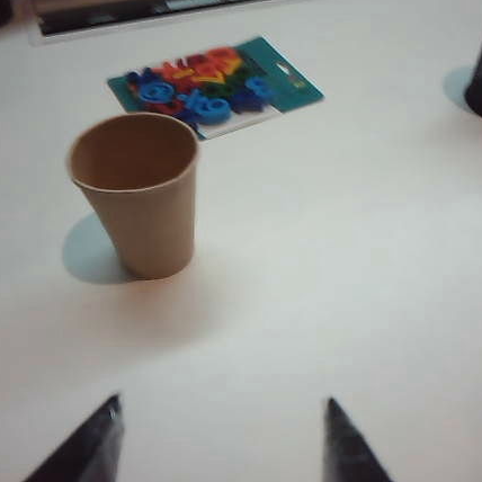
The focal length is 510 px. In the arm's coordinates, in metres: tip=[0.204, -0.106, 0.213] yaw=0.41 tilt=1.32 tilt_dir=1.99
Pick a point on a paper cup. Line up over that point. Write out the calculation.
Paper cup: at (140, 206)
Spot straight below the gripper: below the image
Offset right in the image ≈ -0.069 m
Offset up in the image ≈ 0.168 m
Image right, in the arm's axes = (cos(yaw), sin(yaw)) = (cos(0.41), sin(0.41)) = (0.917, 0.399)
Image up, in the arm's axes = (-sin(yaw), cos(yaw)) = (-0.399, 0.917)
Move = offset right × image right + offset up × image up = -0.069 × (0.917, 0.399) + 0.168 × (-0.399, 0.917) = (-0.130, 0.127) m
New position = tip + move = (0.204, -0.106) + (-0.130, 0.127) = (0.074, 0.021) m
Distance to move = √((-0.130)² + 0.127²) = 0.182 m
Lined up to begin with (within 0.02 m)? 0.182 ≥ 0.02, so no
